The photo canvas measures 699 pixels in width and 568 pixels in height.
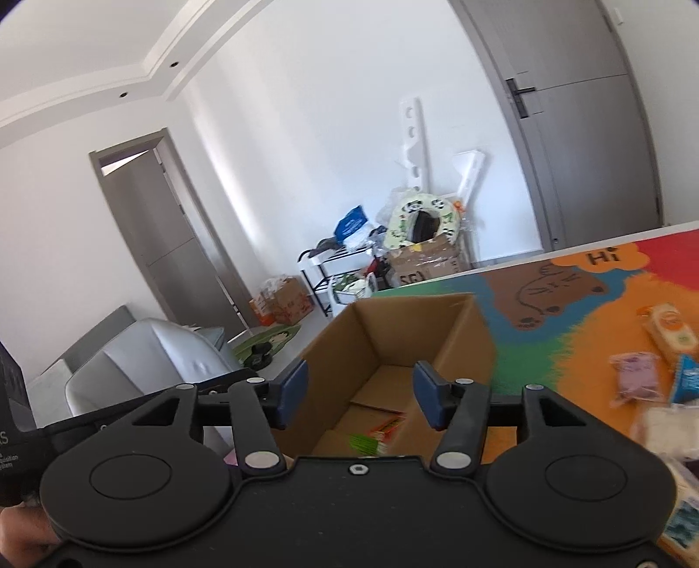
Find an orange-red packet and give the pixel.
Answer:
(387, 426)

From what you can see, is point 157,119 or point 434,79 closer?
point 434,79

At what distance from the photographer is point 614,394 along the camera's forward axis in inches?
8.54

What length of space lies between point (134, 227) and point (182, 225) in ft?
1.465

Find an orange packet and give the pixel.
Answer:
(669, 332)

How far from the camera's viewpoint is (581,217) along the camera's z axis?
153.5 cm

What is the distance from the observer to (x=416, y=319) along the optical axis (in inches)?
13.57

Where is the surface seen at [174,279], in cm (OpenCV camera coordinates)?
(-153.2, -8.0, 239.5)

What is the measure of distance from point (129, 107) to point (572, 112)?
318.4 centimetres

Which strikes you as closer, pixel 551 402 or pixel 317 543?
pixel 317 543

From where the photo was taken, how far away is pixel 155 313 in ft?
6.636

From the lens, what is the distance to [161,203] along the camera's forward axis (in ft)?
7.604

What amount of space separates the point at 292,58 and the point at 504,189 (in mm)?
1571

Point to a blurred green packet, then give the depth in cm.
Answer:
(367, 444), 28.0 cm

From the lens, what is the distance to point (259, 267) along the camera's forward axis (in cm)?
280.6

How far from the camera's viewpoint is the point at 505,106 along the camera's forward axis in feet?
4.665

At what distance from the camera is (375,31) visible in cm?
145.1

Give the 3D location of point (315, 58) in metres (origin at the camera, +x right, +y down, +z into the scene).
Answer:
(-0.278, -1.446, 1.670)

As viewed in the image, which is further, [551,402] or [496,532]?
[551,402]

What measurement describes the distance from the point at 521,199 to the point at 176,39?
255.6 centimetres
